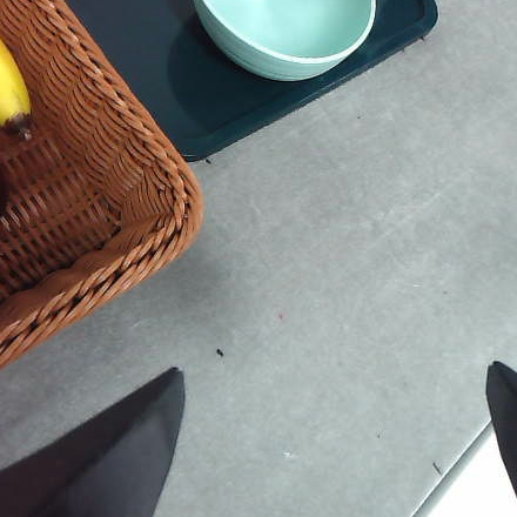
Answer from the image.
The camera is separated from the basket near <84, 205> by twelve inches.
With respect to the fingers, the basket near <84, 205> is located on the left.
